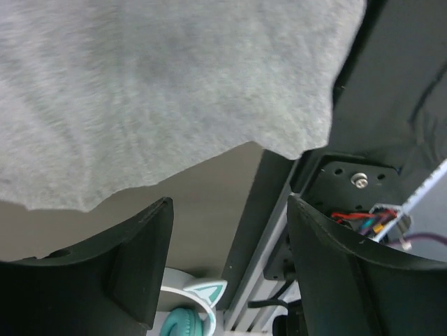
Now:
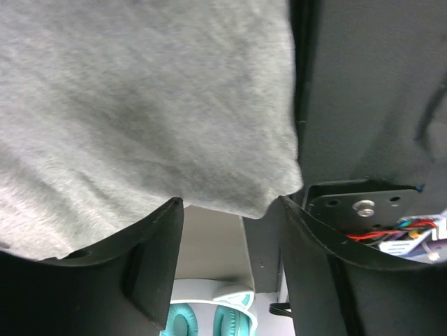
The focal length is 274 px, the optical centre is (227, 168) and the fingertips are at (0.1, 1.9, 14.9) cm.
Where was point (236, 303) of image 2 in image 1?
[203, 297]
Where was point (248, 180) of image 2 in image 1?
[291, 128]
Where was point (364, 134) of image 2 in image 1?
[378, 109]
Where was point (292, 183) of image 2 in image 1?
[323, 137]
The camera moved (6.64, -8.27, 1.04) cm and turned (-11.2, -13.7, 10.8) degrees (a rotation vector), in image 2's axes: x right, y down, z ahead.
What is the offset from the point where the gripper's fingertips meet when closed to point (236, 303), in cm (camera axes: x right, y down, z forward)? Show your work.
Match in image 1: (203, 297)
Lens distortion: small
With the camera's turn undone = (203, 297) rotated by (11.2, 13.7, -10.8) degrees = (287, 234)
Parallax in y = 234 - 303 = -69 px
Pixels from centre = 234 - 168 = 66 px
Depth = (focal length * move down - pixels from centre * move ahead) / parallax = (274 * (-8.27) - 66 * 1.04) / (-69) = (-2265.98 - 68.64) / (-69) = -2334.62 / (-69) = 33.8 cm
Right of the camera = (x - centre x) * depth / focal length = (236 - 227) * 33.8 / 274 = 1.1 cm
Down from the camera = (y - centre y) * depth / focal length = (303 - 168) * 33.8 / 274 = 16.7 cm
Offset = (right, down, depth) - fingertips = (1.1, 16.7, 33.8) - (0.1, 1.9, 14.9) = (1.0, 14.8, 18.9) cm
Between the fingers? no
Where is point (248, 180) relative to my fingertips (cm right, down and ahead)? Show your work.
Match in image 1: (291, 128)
Lens distortion: small
With the camera's turn undone = (291, 128) rotated by (11.2, 13.7, -10.8) degrees = (356, 44)
Parallax in y = 44 - 180 = -136 px
Pixels from centre = 44 - 168 = -124 px
Depth = (focal length * move down - pixels from centre * move ahead) / parallax = (274 * (-8.27) - (-124) * 1.04) / (-136) = (-2265.98 - (-128.96)) / (-136) = -2137.02 / (-136) = 15.7 cm
Right of the camera = (x - centre x) * depth / focal length = (248 - 227) * 15.7 / 274 = 1.2 cm
Down from the camera = (y - centre y) * depth / focal length = (180 - 168) * 15.7 / 274 = 0.7 cm
Offset = (right, down, depth) - fingertips = (1.2, 0.7, 15.7) - (0.1, 1.9, 14.9) = (1.1, -1.2, 0.8) cm
Between the fingers? maybe
